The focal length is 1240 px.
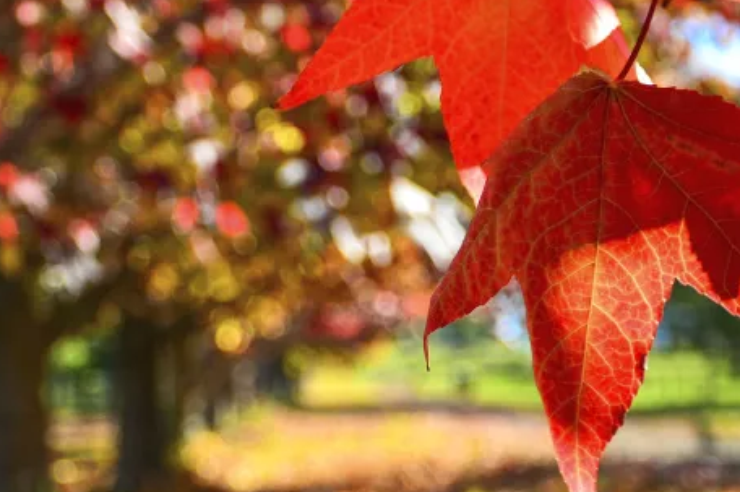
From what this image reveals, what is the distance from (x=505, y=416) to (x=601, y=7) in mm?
40855

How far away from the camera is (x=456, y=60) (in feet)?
3.39

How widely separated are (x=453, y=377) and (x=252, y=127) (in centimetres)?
5396

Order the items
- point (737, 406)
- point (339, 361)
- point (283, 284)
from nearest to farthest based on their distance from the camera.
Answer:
point (283, 284) < point (737, 406) < point (339, 361)

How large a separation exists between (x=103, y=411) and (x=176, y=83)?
35745 millimetres

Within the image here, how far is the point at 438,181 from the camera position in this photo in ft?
18.8

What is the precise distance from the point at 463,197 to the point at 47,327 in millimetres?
11939

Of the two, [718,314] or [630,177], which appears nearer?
[630,177]

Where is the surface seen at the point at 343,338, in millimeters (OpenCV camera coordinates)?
(-718, 2461, 32860)

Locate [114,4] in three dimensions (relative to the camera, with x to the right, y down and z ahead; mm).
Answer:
(-949, -898, 4554)

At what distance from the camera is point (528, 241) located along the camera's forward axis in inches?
35.5

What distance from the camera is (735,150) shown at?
871 mm

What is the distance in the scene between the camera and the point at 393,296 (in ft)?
76.1

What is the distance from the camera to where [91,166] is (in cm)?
709

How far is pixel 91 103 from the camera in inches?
210

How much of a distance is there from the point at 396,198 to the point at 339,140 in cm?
136

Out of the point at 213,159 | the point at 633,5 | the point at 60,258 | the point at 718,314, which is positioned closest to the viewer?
the point at 633,5

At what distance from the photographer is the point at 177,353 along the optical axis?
2307cm

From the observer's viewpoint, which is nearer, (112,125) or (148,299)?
(112,125)

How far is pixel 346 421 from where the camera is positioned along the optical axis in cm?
4069

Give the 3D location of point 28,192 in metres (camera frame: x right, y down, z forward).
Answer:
(-1.59, -0.25, 5.67)

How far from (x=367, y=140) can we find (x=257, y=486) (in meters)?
16.7

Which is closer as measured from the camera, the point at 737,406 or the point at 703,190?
the point at 703,190
